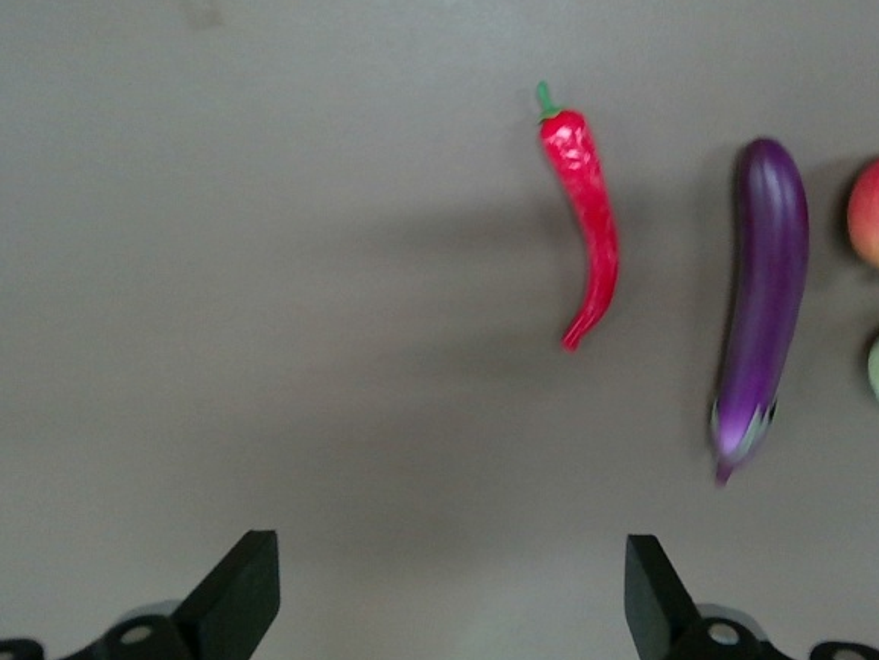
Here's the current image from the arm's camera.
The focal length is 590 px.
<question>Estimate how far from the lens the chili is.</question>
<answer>37.6 centimeters</answer>
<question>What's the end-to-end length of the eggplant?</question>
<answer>21.6 centimeters</answer>
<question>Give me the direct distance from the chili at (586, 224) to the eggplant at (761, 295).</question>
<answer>12.1 centimeters</answer>
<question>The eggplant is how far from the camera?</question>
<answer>37.4 centimeters</answer>
